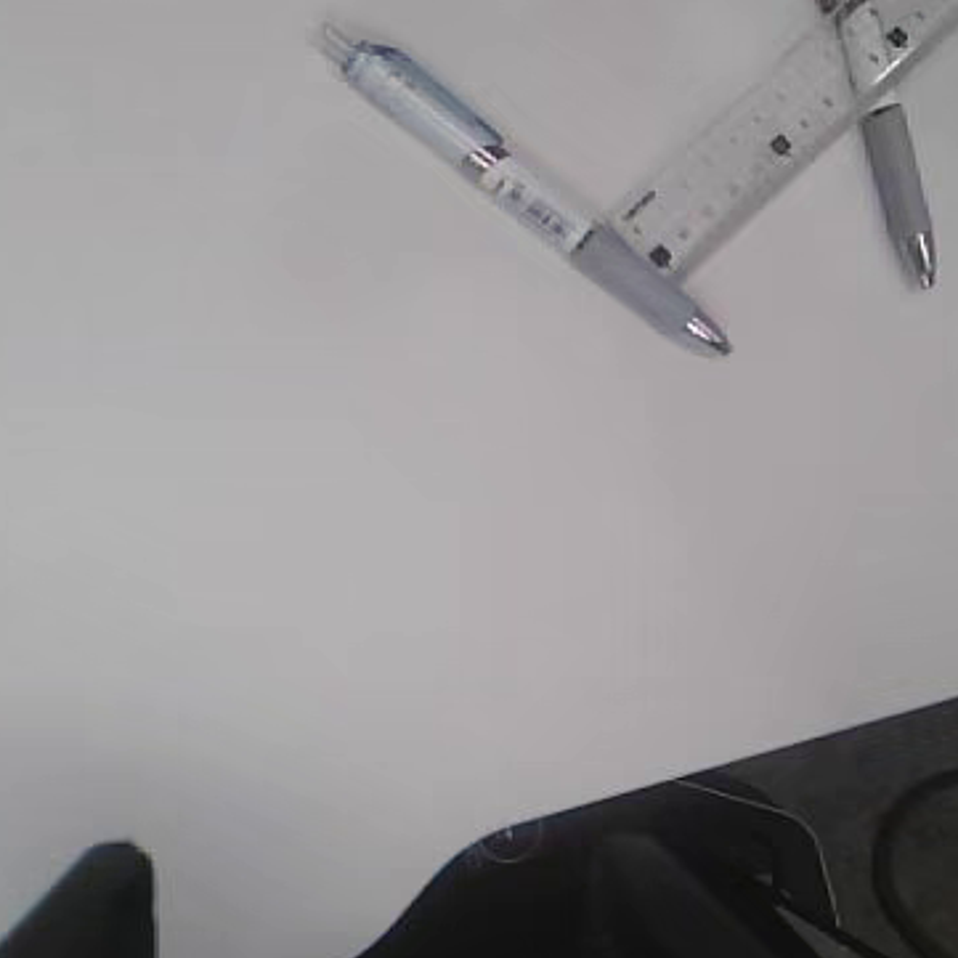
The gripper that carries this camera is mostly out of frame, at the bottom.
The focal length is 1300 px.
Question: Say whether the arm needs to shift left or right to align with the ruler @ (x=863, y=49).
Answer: right

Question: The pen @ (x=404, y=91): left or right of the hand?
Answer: right

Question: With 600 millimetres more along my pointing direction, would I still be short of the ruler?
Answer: no

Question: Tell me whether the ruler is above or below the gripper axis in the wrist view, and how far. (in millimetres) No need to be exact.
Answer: 83 millimetres up

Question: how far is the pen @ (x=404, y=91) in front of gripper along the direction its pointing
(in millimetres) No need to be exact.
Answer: 295 millimetres

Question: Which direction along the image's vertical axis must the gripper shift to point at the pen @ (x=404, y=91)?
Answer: up

